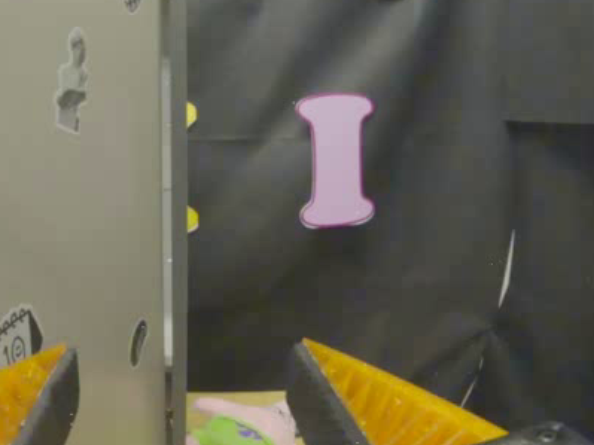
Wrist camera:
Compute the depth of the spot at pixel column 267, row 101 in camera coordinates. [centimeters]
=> Approx. 101.4 cm
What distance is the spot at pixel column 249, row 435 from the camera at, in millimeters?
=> Approx. 678 mm
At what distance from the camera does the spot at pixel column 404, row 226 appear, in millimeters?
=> Approx. 1128 mm
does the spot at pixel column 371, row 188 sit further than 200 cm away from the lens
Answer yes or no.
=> No
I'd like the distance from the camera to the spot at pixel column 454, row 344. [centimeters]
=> Approx. 122.5 cm
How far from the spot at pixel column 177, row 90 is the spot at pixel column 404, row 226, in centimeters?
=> Approx. 81.0 cm
